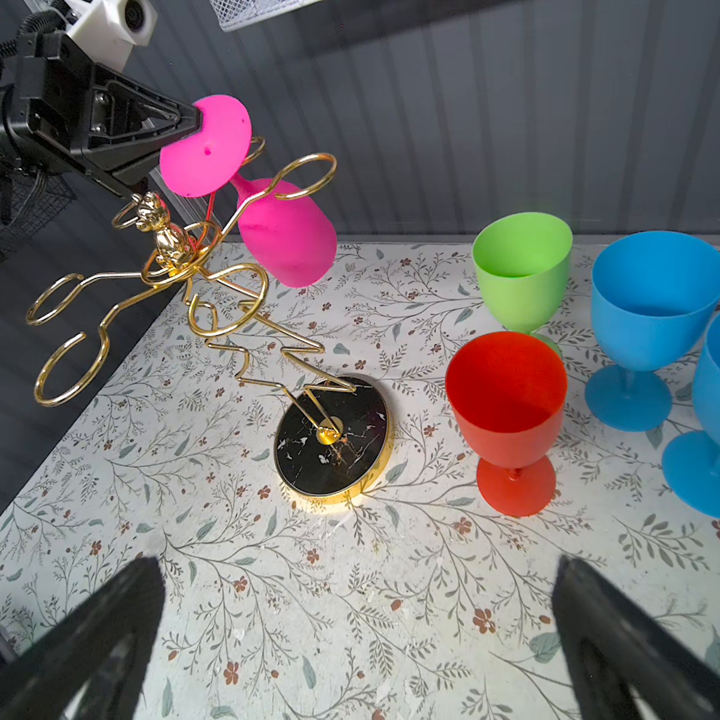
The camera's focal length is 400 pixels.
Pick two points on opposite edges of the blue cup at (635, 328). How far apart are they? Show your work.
Actual size ~ 18.2 cm
Endpoints: (596, 415), (679, 233)
Size in the image = sqrt((679 - 596)**2 + (415 - 233)**2) = 200 px
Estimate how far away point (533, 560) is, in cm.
36.3
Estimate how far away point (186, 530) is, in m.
0.511
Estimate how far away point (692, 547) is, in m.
0.329
